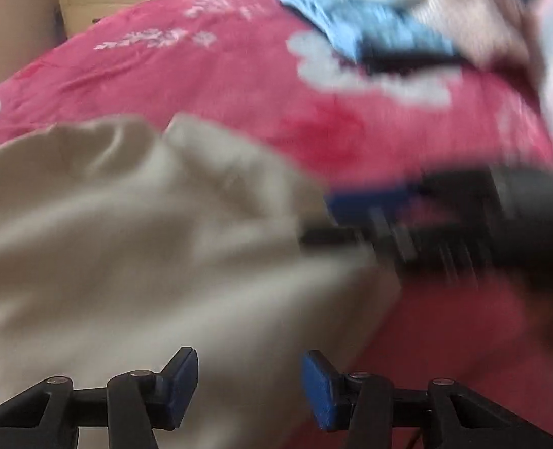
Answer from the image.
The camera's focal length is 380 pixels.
Along the camera's viewing axis, the point at (488, 112) is 43 cm out.
For the point at (261, 84) versus the beige garment seen at (127, 259), the deeper object is the point at (261, 84).
Looking through the camera, the point at (447, 400) is about 8 cm away.
The segment joining the beige garment seen at (127, 259) and the point at (261, 84) has a length of 29 cm.
Of the point at (153, 206) and the point at (59, 7), the shallower in depth is the point at (153, 206).
From the viewpoint of this photo, the point at (298, 294) is 19 cm away.
The camera is separated from the point at (145, 223) by 22 cm.
Taking depth into account, the point at (447, 400) and the point at (488, 112) are 47 cm apart.
